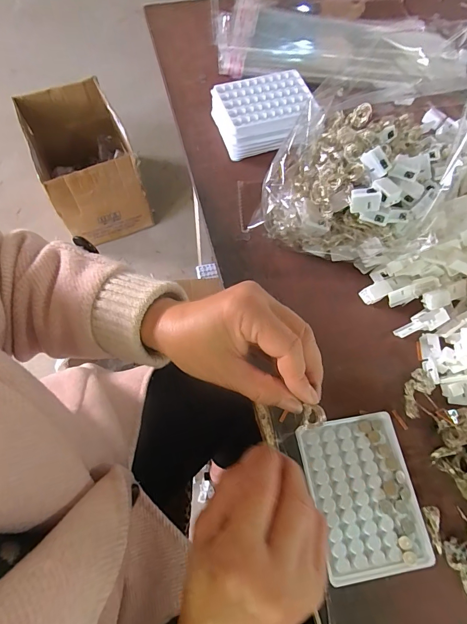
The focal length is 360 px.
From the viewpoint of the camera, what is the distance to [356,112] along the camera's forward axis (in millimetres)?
364

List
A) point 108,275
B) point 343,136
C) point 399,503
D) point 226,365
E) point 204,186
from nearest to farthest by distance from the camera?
point 226,365, point 108,275, point 399,503, point 343,136, point 204,186

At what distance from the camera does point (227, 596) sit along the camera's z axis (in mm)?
186

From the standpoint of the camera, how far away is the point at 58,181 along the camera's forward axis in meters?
0.989

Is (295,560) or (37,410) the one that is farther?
(37,410)

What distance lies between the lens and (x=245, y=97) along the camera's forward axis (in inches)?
18.89

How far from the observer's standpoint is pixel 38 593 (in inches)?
6.90

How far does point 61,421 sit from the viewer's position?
0.269 meters

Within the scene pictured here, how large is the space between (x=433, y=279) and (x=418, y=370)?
0.101 meters

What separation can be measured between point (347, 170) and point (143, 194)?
894mm

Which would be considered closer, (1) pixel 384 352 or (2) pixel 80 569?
(2) pixel 80 569

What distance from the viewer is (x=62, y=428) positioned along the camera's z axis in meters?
0.267

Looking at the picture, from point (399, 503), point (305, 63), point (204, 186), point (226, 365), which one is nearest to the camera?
point (226, 365)

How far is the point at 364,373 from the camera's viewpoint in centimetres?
38.1

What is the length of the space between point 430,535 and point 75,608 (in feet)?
0.956

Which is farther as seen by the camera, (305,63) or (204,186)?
(305,63)

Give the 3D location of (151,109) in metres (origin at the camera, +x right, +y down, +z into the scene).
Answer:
(-0.370, -0.911, 1.618)

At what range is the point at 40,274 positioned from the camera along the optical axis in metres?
0.302

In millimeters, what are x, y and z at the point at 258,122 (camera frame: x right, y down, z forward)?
(32, -243, 459)

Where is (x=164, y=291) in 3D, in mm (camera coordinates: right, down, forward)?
(-55, -16, 285)

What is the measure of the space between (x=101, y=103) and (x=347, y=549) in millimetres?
1325

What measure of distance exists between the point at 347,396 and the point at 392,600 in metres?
0.171

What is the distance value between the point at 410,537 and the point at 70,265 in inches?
14.78
